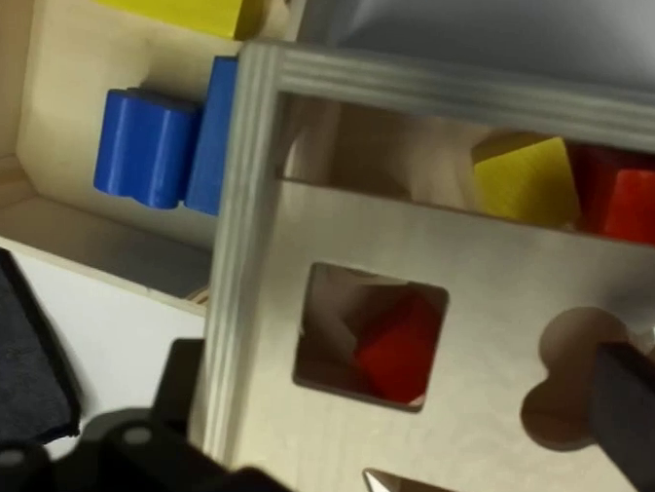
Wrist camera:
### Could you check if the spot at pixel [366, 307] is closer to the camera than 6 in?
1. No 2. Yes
1. No

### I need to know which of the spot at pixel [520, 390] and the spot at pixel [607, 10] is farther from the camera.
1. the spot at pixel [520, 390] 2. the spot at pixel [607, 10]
2. the spot at pixel [607, 10]

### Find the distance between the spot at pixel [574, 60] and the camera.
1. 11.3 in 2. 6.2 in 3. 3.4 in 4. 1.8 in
1. 11.3 in

